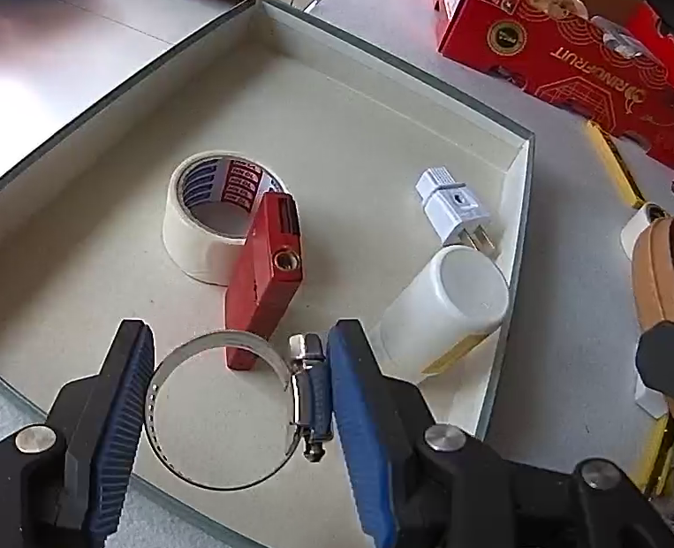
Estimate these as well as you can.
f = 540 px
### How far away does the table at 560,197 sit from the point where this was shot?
14.4 inches

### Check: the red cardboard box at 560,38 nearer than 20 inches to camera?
Yes

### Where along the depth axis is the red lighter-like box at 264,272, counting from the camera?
6.3 inches

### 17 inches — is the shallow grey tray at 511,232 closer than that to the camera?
Yes

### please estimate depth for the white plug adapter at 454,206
10.9 inches

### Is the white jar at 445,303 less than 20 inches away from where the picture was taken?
Yes

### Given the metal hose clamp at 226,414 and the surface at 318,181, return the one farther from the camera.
The surface at 318,181

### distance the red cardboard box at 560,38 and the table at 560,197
5.7 inches

